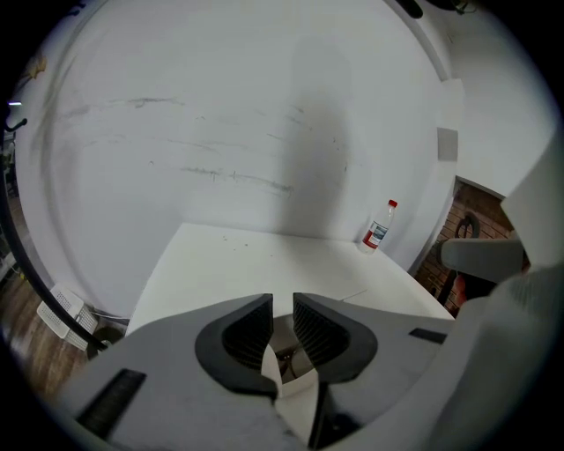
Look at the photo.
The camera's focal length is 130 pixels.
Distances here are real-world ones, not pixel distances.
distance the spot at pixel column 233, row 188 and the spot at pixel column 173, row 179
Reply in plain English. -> In the real scene, the spot at pixel column 233, row 188 and the spot at pixel column 173, row 179 are separated by 15.1 centimetres, point to point.
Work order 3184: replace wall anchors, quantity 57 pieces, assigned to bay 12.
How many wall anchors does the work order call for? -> The work order calls for 57 pieces.
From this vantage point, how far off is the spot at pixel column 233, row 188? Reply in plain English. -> The distance from the camera to the spot at pixel column 233, row 188 is 31.6 centimetres.
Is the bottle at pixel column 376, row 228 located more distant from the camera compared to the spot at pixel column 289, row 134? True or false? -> True.
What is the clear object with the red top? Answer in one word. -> Bottle
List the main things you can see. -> Gripper, white table, bottle, scuffed wall, brick-patterned area
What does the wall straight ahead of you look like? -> It is a white wall with dark scuff marks on it.
